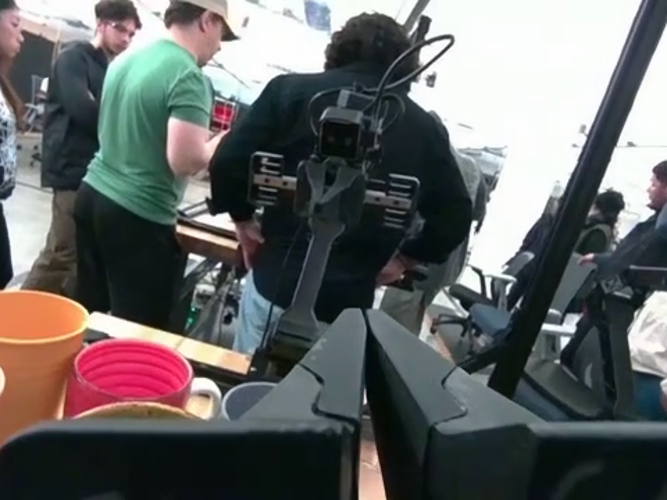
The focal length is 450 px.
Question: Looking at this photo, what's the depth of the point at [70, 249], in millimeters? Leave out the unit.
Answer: 2138

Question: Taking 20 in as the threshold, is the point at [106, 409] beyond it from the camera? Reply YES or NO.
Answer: NO

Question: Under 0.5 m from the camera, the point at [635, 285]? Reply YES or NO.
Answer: NO

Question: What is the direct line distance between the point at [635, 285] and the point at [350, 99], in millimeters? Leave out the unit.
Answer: 735

